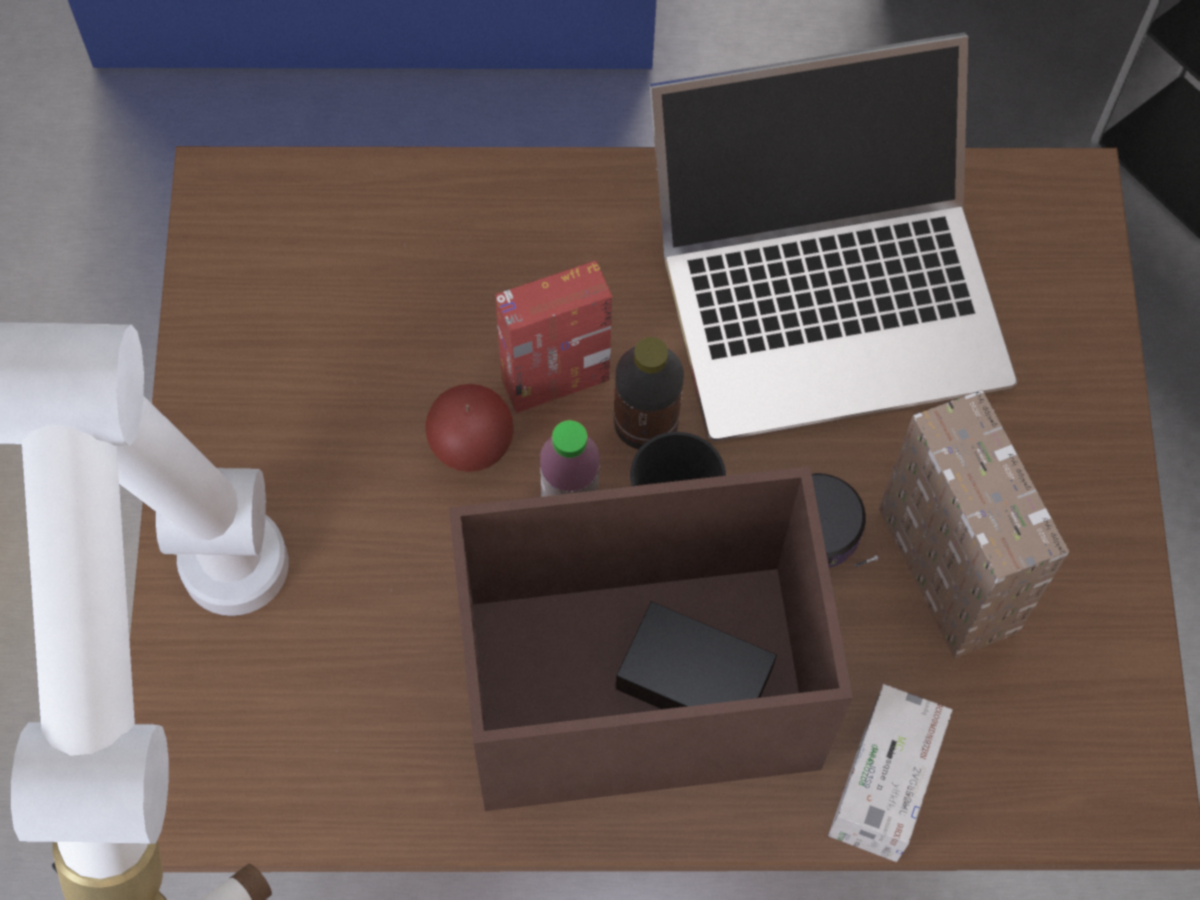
depth at the box near (690, 663) = 5.9 ft.
depth at the laptop near (825, 238) = 6.6 ft.
depth at the bottle near (569, 461) = 5.8 ft.
depth at the spot at pixel (901, 164) = 6.5 ft.
